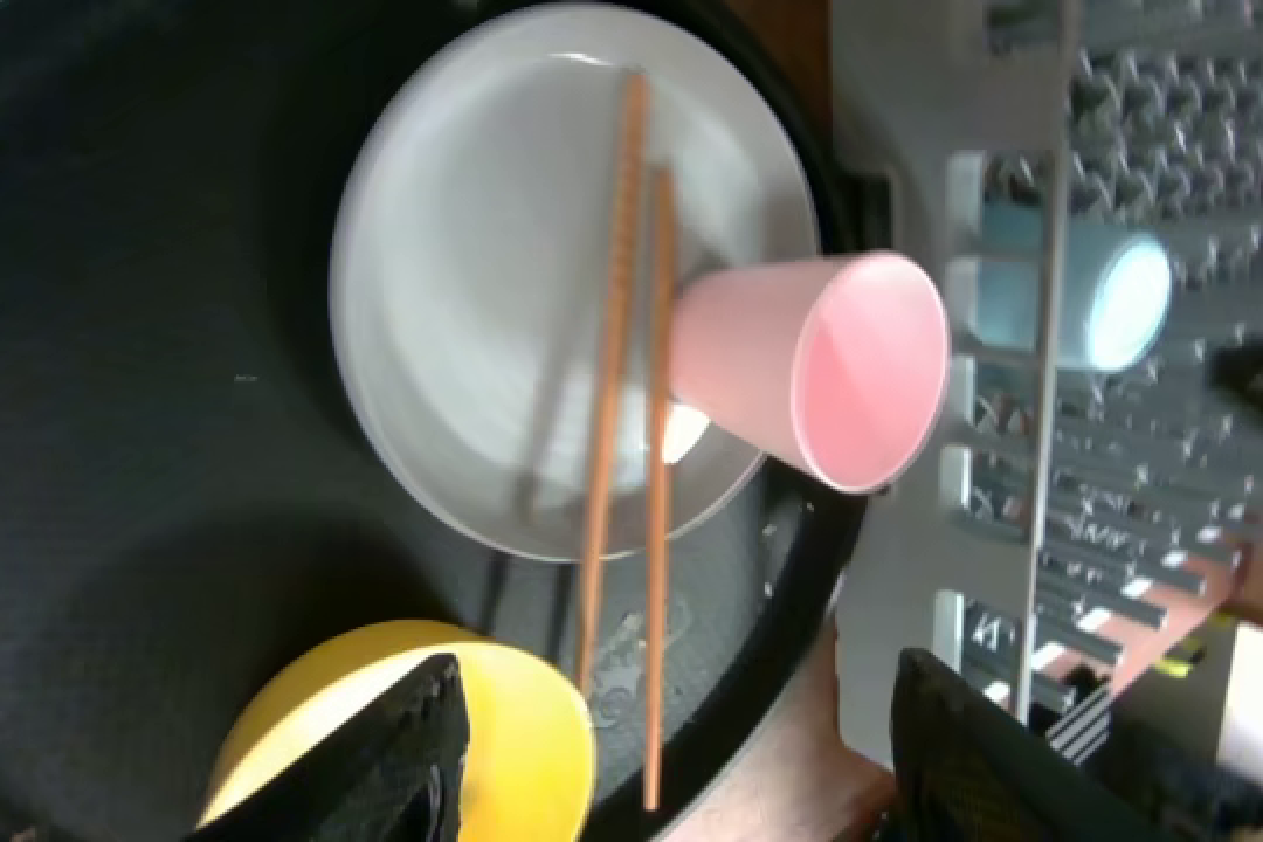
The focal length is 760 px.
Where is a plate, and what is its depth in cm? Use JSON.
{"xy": [473, 230], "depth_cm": 24.5}
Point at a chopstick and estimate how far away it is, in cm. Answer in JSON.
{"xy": [665, 225], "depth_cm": 28.6}
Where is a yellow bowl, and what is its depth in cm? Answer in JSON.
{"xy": [529, 761], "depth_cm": 27.4}
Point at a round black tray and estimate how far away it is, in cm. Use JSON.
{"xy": [181, 529], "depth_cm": 21.7}
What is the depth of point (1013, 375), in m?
0.307
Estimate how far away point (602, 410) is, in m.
0.285
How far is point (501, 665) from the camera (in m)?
0.251
